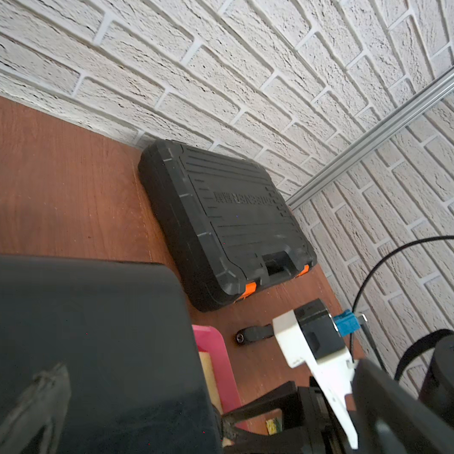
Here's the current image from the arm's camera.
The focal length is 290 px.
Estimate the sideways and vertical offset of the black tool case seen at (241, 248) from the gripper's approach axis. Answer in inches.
You'd move 1.7 inches right and 6.7 inches down.
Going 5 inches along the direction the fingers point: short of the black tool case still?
yes
